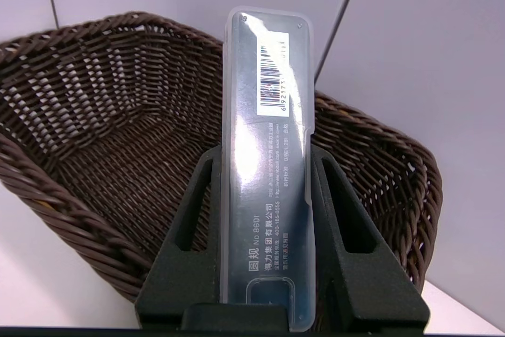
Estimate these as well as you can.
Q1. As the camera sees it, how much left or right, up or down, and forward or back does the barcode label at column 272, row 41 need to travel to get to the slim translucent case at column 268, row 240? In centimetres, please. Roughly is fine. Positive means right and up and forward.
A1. +0, -8, +0

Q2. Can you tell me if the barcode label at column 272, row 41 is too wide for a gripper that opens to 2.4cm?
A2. no

